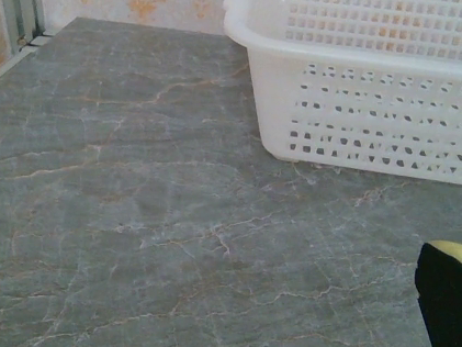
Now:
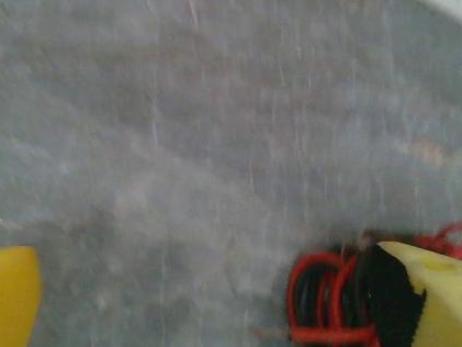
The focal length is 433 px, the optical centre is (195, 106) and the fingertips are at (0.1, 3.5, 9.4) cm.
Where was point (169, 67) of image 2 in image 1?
[219, 296]
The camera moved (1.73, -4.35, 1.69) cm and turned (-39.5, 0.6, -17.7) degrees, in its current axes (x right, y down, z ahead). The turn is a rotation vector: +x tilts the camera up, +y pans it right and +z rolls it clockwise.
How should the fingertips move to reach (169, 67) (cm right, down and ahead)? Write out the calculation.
In image 1: (219, 296)
Lens distortion: small
With the camera's turn undone = (219, 296) rotated by (39.5, -0.6, 17.7) degrees = (203, -14)
Parallax in y = -14 − 67 = -81 px
Pixels from centre = -14 − 106 = -120 px
Depth = (focal length × move down − pixels from centre × move ahead) ÷ parallax = (433 × (-4.35) − (-120) × 1.69) ÷ (-81) = (-1883.55 − (-202.8)) ÷ (-81) = -1680.75 ÷ (-81) = 20.8 cm
Right of the camera = (x − centre x) × depth ÷ focal length = (169 − 195) × 20.8 ÷ 433 = -1.2 cm
Down from the camera = (y − centre y) × depth ÷ focal length = (67 − 106) × 20.8 ÷ 433 = -1.9 cm
From the fingertips = (right, down, depth) − fingertips = (-1.2, -1.9, 20.8) − (0.1, 3.5, 9.4) = (-1.3, -5.4, 11.4) cm
Between the fingers? no
